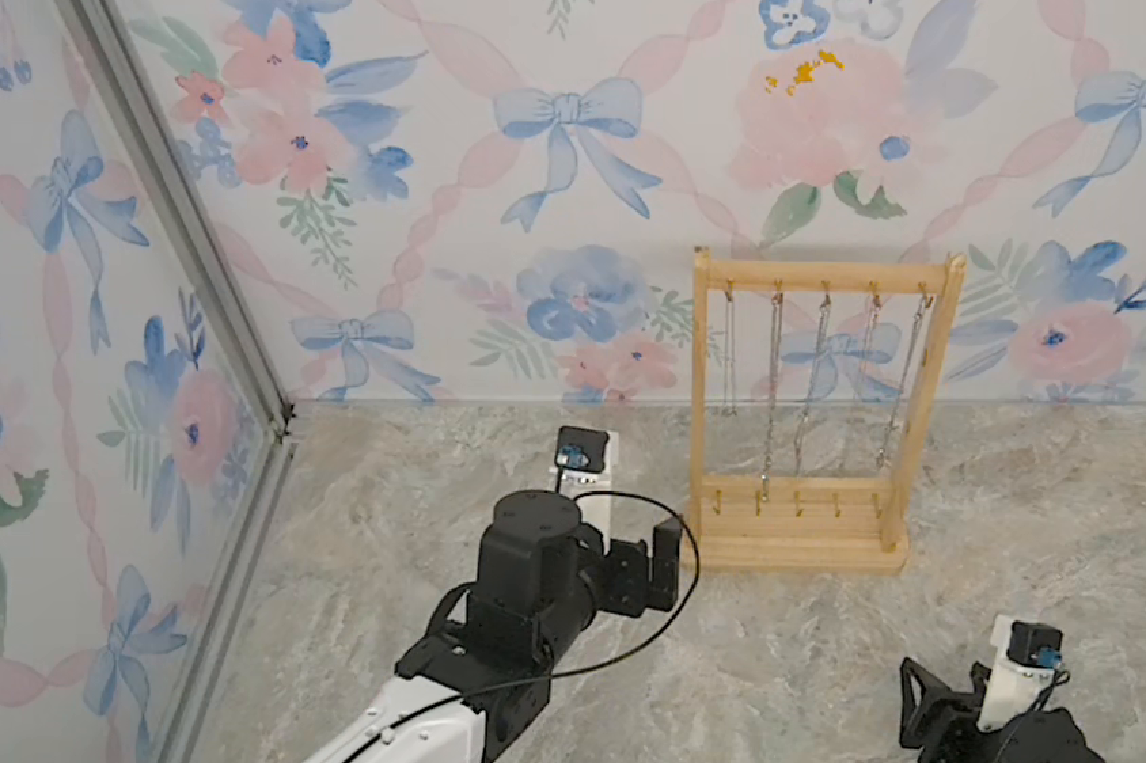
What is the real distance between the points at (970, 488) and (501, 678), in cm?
69.8
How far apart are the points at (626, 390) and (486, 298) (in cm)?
20.6
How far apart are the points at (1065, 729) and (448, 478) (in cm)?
73.8
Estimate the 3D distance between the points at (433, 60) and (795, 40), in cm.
33.4
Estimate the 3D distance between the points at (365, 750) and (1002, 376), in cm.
93.5
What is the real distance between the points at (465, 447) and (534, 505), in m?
0.565
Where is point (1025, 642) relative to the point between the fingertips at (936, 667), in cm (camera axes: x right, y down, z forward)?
3.7, -3.9, -13.2
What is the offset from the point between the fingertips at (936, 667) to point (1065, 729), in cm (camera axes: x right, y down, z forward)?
4.3, 1.3, -19.7
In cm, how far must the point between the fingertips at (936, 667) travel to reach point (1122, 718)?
22.3
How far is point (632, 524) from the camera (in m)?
1.121
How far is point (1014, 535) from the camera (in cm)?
111.8
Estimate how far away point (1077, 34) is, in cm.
92.3
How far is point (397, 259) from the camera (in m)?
1.111
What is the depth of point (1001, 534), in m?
1.120
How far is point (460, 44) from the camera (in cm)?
93.5
